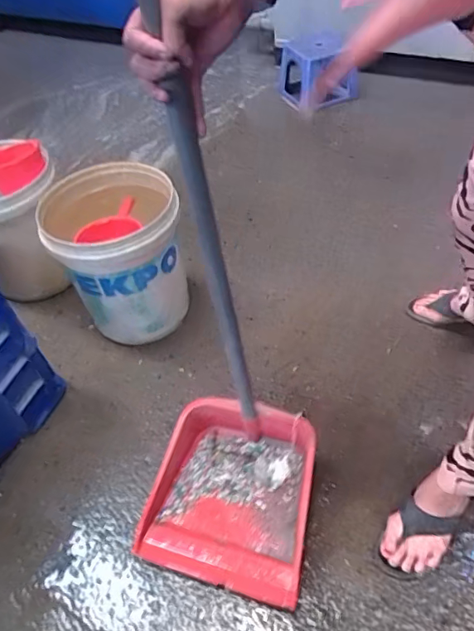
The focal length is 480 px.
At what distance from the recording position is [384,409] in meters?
1.05

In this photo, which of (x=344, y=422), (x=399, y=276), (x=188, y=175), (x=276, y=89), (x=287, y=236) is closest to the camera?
(x=188, y=175)

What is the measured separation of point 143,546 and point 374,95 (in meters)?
1.79

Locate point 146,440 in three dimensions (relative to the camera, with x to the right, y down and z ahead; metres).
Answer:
(-0.198, 0.273, 1.042)

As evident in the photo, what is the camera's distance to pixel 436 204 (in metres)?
1.46

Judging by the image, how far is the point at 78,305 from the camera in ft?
4.52

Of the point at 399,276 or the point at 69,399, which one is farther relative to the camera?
the point at 399,276

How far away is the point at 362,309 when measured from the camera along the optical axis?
4.069ft

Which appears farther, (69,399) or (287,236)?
(287,236)

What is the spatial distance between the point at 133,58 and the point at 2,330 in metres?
0.65

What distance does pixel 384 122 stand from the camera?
1801 millimetres

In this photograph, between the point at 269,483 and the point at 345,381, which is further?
the point at 345,381

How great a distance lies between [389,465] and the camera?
960 mm

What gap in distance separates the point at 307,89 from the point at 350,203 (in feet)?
2.15

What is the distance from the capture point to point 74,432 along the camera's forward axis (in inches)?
41.93

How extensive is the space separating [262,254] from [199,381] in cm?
46.9

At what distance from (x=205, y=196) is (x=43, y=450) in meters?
0.76

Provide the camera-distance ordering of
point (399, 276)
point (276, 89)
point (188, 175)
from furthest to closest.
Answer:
point (276, 89)
point (399, 276)
point (188, 175)

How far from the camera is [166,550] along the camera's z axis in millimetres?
855

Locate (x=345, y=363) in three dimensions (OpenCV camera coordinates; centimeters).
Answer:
(25.9, 11.3, 113.3)

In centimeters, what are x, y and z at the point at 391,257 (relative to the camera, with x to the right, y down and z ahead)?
(44.2, -16.5, 136.3)

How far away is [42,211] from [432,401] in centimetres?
95.5

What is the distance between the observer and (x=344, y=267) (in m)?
1.36
